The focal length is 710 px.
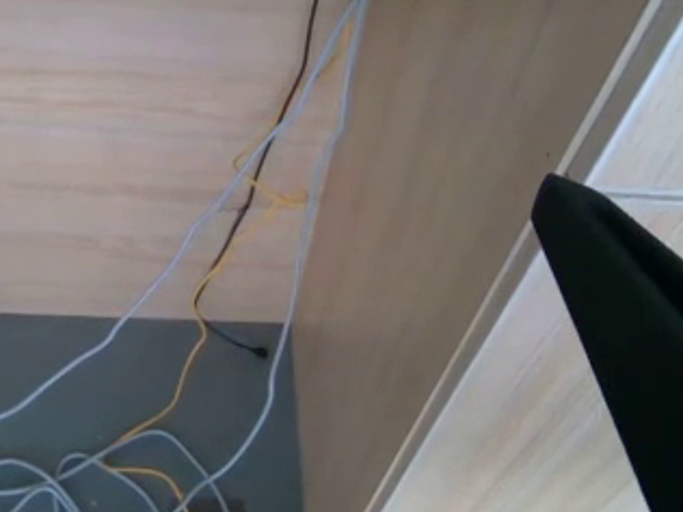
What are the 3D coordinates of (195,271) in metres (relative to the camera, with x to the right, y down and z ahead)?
(-0.235, 0.026, 1.167)

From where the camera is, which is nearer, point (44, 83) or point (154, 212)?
point (44, 83)

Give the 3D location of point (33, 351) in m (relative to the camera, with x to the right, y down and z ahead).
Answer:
(-0.513, 0.162, 1.170)

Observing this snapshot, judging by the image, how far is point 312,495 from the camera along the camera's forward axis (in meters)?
1.061

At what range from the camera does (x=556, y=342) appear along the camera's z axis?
20.22 inches

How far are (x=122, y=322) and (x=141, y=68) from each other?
0.507 meters

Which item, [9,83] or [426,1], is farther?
[9,83]

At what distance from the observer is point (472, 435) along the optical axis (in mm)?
608

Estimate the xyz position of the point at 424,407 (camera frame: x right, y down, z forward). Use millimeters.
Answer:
(65, 123, 625)

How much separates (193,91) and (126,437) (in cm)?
55.0

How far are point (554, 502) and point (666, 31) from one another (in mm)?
509

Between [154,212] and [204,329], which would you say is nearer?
[154,212]

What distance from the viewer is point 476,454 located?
25.29 inches

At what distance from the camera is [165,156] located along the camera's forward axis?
38.85 inches

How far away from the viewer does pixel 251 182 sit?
1.025 meters

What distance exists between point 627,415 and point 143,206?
1.003 meters

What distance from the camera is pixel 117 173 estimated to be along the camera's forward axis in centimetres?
100.4

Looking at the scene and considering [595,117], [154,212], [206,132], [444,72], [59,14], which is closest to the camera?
[595,117]

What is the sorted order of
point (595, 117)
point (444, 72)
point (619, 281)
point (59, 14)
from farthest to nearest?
point (59, 14) > point (444, 72) > point (595, 117) > point (619, 281)

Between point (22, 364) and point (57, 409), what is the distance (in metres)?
0.106

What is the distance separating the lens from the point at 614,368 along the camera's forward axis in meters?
0.111

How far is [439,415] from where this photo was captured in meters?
0.592

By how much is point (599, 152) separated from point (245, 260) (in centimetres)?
81.0
